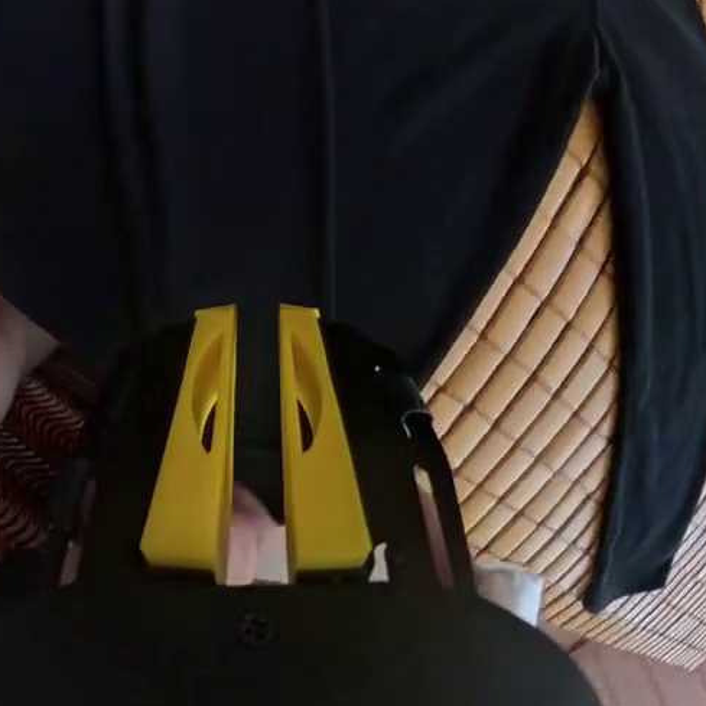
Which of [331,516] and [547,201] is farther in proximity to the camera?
[547,201]

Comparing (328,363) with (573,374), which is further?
(573,374)

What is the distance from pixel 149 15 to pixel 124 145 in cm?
8.3

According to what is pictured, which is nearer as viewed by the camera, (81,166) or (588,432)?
(81,166)

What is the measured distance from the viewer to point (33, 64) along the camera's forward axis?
159 millimetres

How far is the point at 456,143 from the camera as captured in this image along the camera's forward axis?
0.20 meters

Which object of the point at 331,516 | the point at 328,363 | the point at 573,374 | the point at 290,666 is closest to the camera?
the point at 290,666

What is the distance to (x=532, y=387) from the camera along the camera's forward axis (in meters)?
0.25

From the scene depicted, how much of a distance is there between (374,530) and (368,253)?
0.558ft

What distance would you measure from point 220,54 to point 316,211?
10.6cm

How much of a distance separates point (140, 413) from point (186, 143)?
177mm

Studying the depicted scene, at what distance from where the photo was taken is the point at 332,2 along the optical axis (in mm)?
170

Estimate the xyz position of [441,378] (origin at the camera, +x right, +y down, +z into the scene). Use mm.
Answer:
(53, 16, 244)

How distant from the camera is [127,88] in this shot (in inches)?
6.84

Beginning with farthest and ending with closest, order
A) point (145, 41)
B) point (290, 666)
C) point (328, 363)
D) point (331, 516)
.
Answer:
1. point (145, 41)
2. point (328, 363)
3. point (331, 516)
4. point (290, 666)

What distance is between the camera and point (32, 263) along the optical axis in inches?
8.29

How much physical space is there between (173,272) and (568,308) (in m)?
0.24

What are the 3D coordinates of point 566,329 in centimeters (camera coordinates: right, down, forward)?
(13.4, -1.1, 24.0)

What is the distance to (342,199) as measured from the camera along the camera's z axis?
20.5cm

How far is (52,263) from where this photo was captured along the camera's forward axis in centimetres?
21.1

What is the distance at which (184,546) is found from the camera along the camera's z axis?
58 millimetres

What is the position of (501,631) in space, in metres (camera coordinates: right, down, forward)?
(0.024, 0.041, 0.052)

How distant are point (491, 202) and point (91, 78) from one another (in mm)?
247
